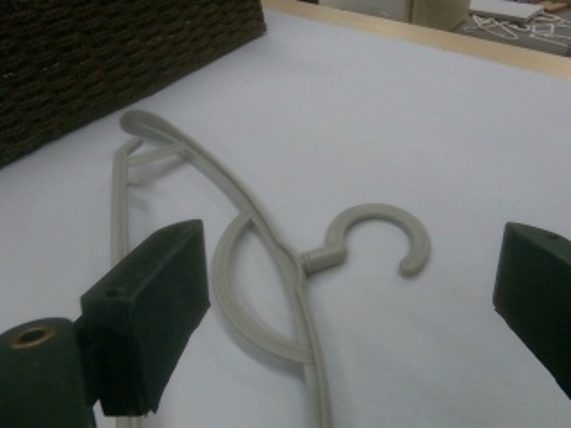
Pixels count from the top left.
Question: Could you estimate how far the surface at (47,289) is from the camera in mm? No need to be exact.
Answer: 256 mm

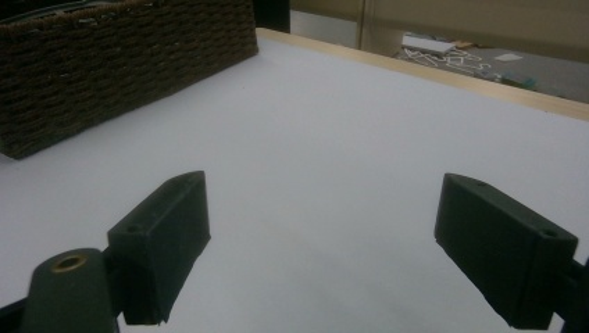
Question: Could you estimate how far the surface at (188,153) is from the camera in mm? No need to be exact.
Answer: 317 mm

